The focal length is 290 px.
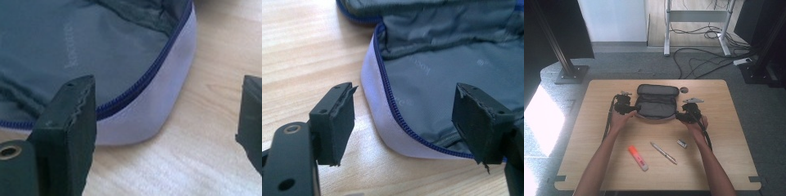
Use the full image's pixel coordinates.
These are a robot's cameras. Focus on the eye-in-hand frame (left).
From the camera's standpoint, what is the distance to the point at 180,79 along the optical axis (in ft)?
0.549

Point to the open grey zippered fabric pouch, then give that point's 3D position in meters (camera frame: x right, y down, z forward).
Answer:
(27,46), at (-0.069, -0.035, 0.198)

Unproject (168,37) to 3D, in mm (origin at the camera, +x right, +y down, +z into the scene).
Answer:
(25, -41, 194)

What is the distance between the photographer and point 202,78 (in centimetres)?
18.2

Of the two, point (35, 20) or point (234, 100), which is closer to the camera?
point (234, 100)

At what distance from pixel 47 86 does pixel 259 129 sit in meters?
0.128

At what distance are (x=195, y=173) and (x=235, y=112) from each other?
0.044 m

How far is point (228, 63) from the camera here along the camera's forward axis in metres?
0.186

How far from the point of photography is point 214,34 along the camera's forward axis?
0.652 feet

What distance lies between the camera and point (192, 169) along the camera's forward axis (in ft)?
0.510

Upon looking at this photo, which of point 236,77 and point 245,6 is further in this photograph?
point 245,6

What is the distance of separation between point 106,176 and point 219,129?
0.068 metres

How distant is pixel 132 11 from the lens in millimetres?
206

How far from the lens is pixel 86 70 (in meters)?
0.185

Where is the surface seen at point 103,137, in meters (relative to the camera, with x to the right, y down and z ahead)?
(-0.013, 0.020, 0.148)

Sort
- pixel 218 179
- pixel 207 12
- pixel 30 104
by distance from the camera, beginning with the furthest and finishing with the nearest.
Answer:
pixel 207 12, pixel 30 104, pixel 218 179

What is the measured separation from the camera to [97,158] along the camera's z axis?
163 millimetres

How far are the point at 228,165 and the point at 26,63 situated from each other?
13.7 cm
